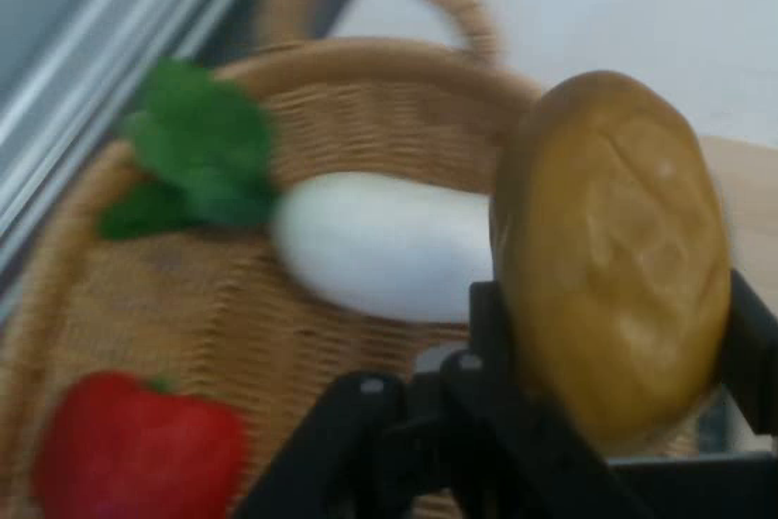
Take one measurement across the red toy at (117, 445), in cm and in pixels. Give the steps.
Physical span ≈ 8.1 cm
Edge pixels: (41, 445), (248, 445)
Span in pixels = 248 - 41 = 207 px
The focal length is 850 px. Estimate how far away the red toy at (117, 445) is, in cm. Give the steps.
Distance = focal length * physical span / span in pixels = 850 * 8.1 / 207 = 33.3 cm
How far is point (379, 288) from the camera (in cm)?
36.2
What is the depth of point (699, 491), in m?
0.109
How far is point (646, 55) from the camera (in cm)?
43.9
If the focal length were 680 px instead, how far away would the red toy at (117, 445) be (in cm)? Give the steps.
Distance = focal length * physical span / span in pixels = 680 * 8.1 / 207 = 26.6 cm
